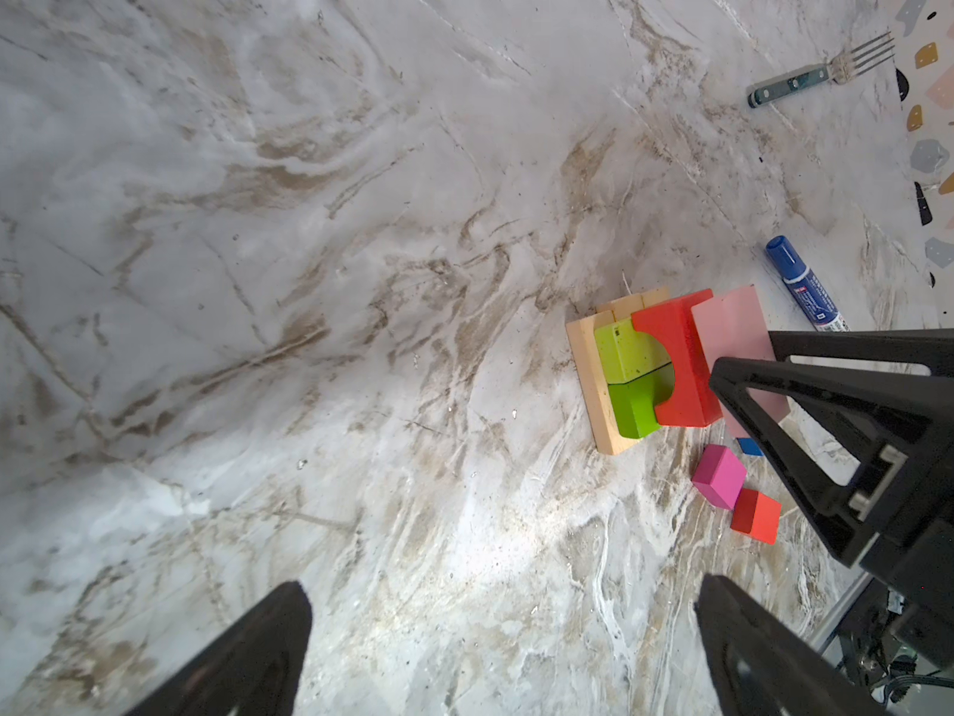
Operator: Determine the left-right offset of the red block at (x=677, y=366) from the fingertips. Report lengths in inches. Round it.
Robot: right: 3 in
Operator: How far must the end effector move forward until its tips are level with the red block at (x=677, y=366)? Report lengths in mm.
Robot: 118 mm
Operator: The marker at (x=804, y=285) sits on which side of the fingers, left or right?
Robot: right
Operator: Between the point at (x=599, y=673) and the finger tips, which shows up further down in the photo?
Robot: the point at (x=599, y=673)
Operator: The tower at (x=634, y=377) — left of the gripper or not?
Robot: nope
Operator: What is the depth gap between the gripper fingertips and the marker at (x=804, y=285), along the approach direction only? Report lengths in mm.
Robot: 261 mm
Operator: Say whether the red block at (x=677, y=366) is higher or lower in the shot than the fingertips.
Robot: higher
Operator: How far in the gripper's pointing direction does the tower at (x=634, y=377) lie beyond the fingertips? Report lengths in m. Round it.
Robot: 0.13 m
